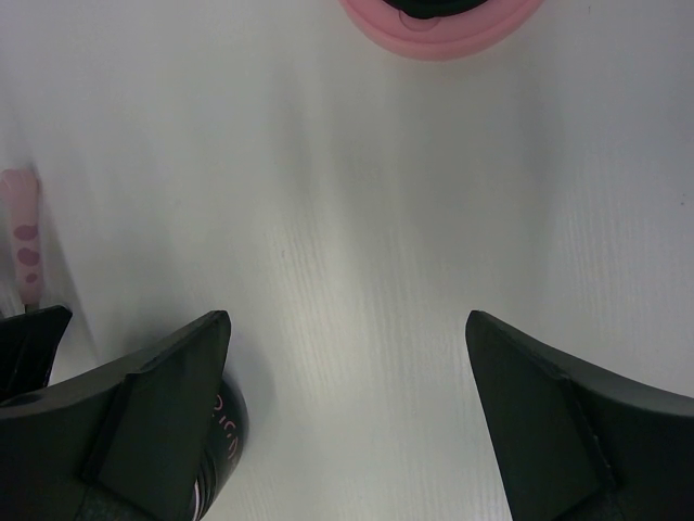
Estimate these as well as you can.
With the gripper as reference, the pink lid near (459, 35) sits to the right.
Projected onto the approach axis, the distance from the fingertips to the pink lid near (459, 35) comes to 13 centimetres.
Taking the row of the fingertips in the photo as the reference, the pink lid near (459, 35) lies above it.
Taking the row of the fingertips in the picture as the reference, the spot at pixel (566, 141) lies above it.
